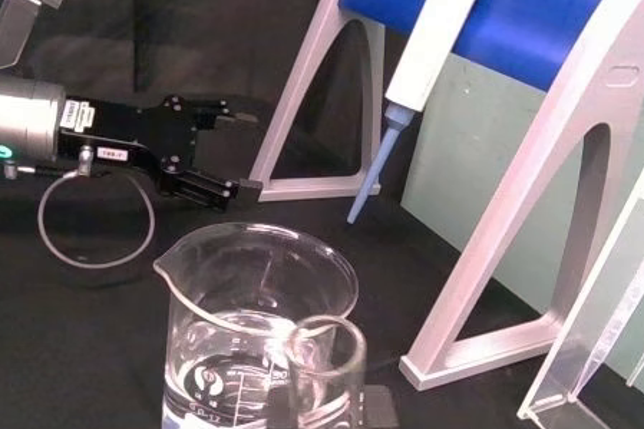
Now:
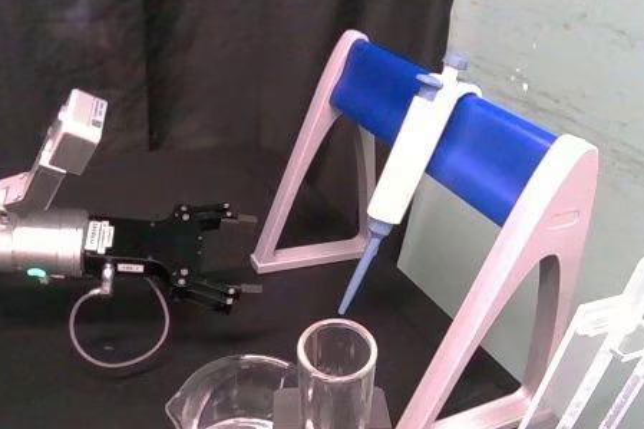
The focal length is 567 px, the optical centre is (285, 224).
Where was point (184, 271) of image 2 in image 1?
[174, 158]
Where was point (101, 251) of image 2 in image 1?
[78, 130]
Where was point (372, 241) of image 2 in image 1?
[386, 135]
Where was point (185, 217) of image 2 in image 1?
[177, 107]
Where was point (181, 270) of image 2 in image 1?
[171, 157]
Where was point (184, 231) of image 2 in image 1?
[175, 121]
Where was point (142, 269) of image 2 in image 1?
[126, 156]
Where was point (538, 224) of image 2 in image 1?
[594, 78]
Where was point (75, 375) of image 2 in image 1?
[44, 282]
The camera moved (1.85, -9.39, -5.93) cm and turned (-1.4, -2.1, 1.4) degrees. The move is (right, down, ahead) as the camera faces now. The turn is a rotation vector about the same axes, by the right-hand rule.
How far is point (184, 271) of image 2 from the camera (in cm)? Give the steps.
Match in image 1: (174, 158)
Lens distortion: small
Corrected for the turn = (174, 158) rotated by (1.4, 2.1, -1.4) degrees = (193, 147)
Disparity in y = 147 - 271 = -124 px
Pixels from centre = 147 - 224 = -77 px
Depth = (focal length · move down - pixels from centre · move ahead) / disparity = (567 · (-9.39) - (-77) · (-5.93)) / (-124) = (-5324.13 - 456.61) / (-124) = -5780.74 / (-124) = 46.6 cm
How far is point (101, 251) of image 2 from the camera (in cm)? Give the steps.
Match in image 1: (78, 130)
Lens distortion: small
Corrected for the turn = (78, 130) rotated by (1.4, 2.1, -1.4) degrees = (98, 122)
Disparity in y = 122 - 251 = -129 px
Pixels from centre = 122 - 224 = -102 px
Depth = (focal length · move down - pixels from centre · move ahead) / disparity = (567 · (-9.39) - (-102) · (-5.93)) / (-129) = (-5324.13 - 604.86) / (-129) = -5928.99 / (-129) = 46.0 cm
